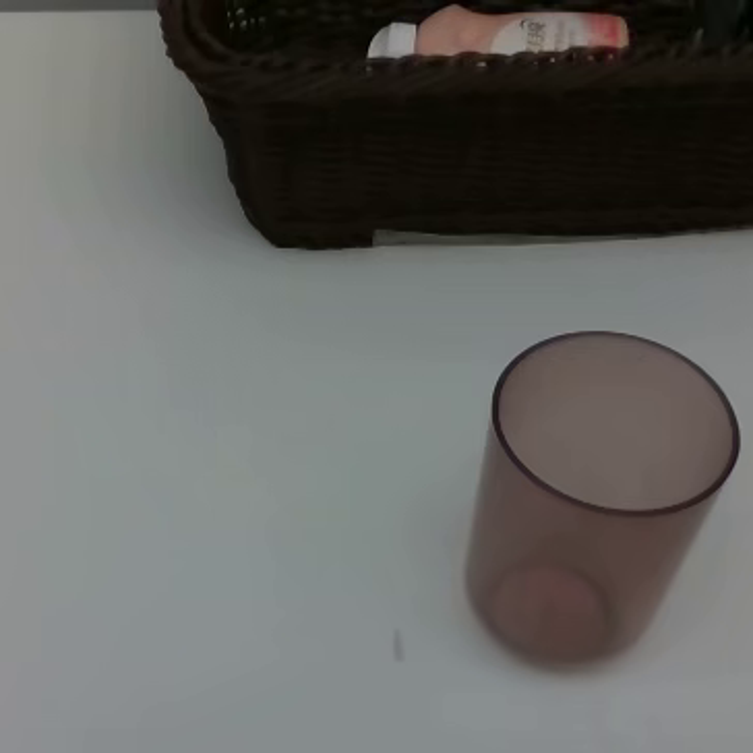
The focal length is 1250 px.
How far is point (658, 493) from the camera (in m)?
0.384
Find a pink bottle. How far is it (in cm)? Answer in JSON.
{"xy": [437, 40], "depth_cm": 56.2}
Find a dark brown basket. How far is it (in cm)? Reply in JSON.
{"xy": [667, 135], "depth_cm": 49.0}
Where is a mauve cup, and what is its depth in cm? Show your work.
Location: (611, 449)
Edges: (500, 637), (658, 346)
Span in the image = sqrt((658 - 500)^2 + (637 - 346)^2) = 331 px
True span: about 10.3 cm
Distance = focal length * true span / span in the image = 1250 * 10.3 / 331 = 38.9 cm
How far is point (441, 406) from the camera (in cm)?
48.1
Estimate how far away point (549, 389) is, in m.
0.378
